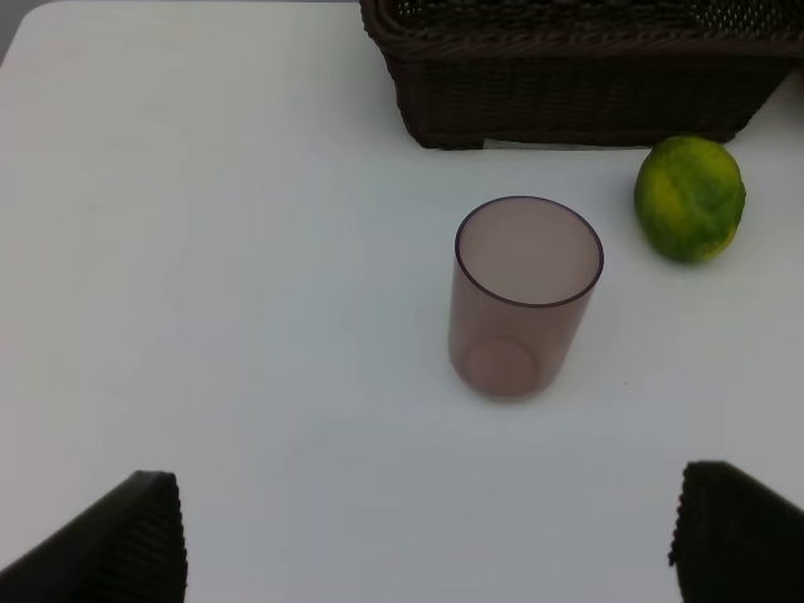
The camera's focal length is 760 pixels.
Which side of the green fruit at (x=691, y=191) needs a block so the mauve cup at (x=529, y=256) can't slide sideways into it, right or left, from the camera's view?
=> left
If you tore the picture into two strips with a vertical tear separating the mauve cup at (x=529, y=256) from the green fruit at (x=691, y=191), which strip would the green fruit at (x=691, y=191) be on, the left or right strip?
=> right
